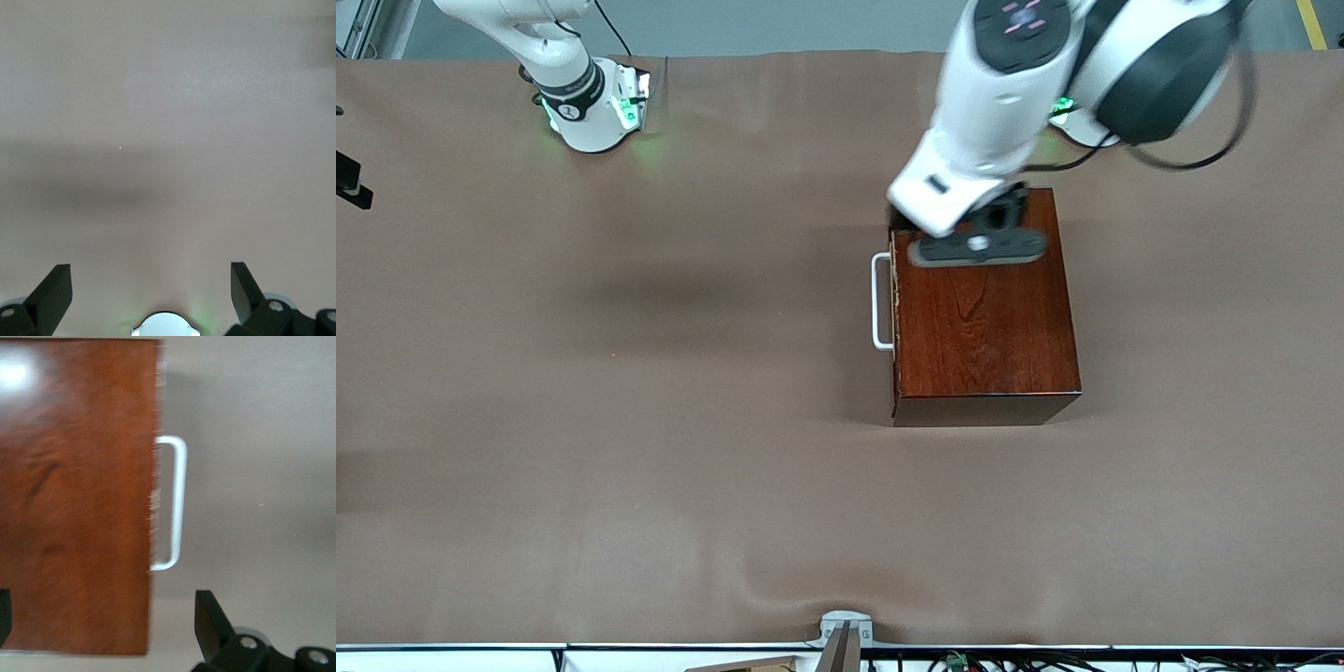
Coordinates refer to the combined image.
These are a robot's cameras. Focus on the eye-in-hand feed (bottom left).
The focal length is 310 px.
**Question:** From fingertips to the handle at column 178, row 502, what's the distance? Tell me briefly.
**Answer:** 39.0cm from the fingertips.

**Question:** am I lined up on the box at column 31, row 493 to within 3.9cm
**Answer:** no

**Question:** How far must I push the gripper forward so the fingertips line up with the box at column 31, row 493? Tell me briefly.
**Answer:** About 15.6cm along the axis.

